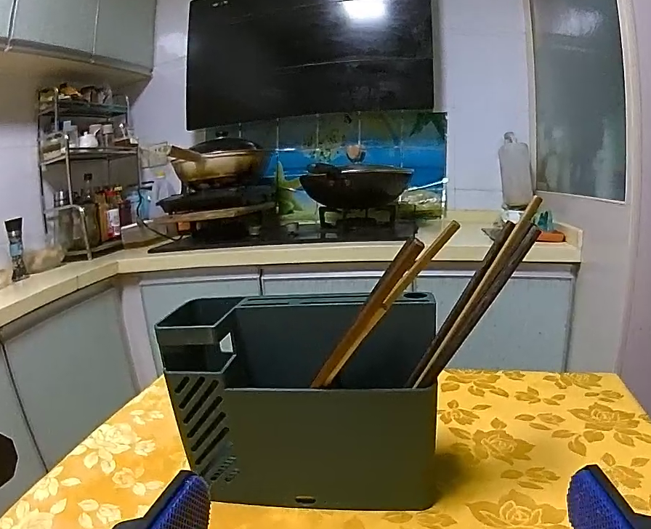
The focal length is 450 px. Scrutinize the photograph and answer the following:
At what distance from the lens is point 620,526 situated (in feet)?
0.21

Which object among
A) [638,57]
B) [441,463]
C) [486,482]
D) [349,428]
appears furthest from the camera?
[638,57]

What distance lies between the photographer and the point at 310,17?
134.9cm

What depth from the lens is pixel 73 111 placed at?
1307mm

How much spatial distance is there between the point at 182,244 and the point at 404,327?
1.05m

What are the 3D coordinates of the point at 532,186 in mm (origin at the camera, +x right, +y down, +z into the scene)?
(673, -283, 1367)

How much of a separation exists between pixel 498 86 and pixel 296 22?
711 millimetres

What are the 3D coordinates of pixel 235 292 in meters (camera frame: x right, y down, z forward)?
(-0.226, 0.065, 1.106)

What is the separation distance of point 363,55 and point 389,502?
1350mm

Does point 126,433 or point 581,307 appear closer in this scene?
point 126,433

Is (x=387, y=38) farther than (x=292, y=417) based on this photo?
Yes

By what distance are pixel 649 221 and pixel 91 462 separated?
0.89 meters

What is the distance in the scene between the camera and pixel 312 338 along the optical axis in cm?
34.4

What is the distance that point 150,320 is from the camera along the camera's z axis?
1.18 metres

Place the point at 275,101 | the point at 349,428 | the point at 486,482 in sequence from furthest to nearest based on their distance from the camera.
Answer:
the point at 275,101 → the point at 486,482 → the point at 349,428

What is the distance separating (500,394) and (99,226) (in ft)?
4.57

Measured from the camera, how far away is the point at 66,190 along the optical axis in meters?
1.34

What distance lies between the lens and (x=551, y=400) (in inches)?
18.40

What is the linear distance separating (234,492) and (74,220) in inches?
50.02

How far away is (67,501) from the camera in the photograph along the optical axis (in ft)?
1.12

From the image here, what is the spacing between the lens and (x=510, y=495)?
315mm

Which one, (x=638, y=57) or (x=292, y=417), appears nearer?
(x=292, y=417)

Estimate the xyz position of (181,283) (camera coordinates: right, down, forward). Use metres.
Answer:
(-0.378, 0.039, 1.136)
